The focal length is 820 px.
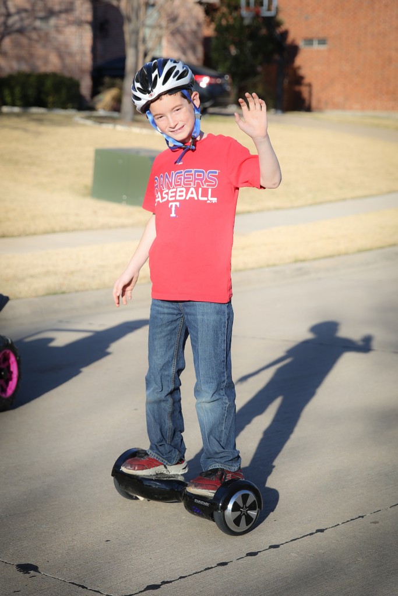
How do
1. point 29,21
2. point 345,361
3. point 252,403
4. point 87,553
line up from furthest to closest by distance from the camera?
1. point 29,21
2. point 345,361
3. point 252,403
4. point 87,553

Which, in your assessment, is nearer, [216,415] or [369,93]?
[216,415]

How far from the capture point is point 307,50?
39.7 m

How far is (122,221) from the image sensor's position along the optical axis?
14.4 meters

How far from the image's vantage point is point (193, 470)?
4.56 metres

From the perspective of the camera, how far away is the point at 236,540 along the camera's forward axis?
3.75 m

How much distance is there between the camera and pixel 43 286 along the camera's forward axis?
926cm

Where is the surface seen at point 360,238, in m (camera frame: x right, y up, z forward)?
(2.60, 0.96, 13.20)

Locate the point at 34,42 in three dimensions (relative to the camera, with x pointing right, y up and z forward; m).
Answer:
(-6.10, 9.48, 30.39)

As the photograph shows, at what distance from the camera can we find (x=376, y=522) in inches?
154

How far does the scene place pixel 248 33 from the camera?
36.4 meters

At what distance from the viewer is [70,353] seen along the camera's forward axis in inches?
285

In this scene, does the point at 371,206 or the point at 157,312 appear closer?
the point at 157,312

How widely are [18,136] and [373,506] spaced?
840 inches

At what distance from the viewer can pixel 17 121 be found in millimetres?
25766

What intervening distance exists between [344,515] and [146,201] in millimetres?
1827

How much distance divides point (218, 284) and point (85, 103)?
29.6m

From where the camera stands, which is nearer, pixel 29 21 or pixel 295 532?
pixel 295 532

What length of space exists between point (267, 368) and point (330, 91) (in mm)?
35039

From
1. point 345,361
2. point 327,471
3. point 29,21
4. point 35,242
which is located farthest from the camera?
point 29,21

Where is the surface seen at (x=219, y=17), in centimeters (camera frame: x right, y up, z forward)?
(93, 1239, 3616)

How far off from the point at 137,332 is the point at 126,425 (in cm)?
262

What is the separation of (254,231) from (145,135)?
11944 millimetres
